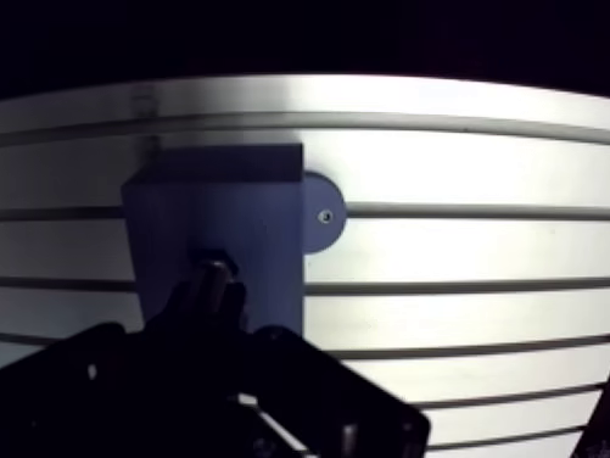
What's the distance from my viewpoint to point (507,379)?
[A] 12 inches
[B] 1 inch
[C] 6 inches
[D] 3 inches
A
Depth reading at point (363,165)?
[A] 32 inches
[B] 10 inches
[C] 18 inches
B
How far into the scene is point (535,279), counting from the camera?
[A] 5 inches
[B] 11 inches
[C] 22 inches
B
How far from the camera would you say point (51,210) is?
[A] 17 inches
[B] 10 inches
B
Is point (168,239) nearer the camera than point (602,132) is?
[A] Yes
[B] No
A
